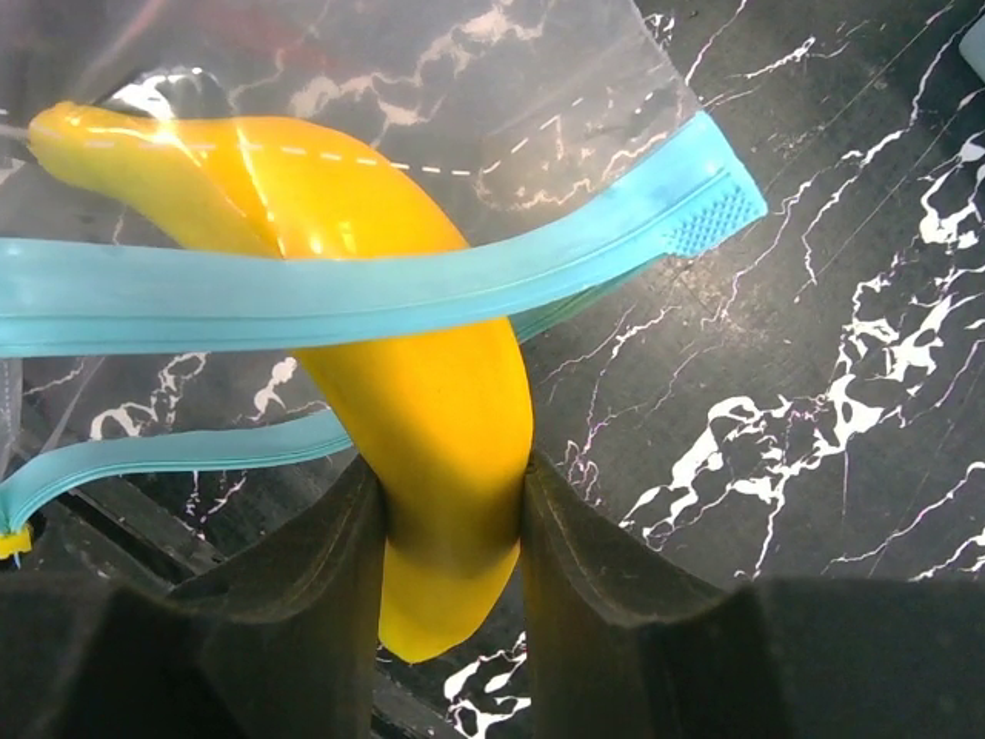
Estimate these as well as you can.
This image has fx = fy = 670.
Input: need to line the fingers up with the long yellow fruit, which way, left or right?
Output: Left.
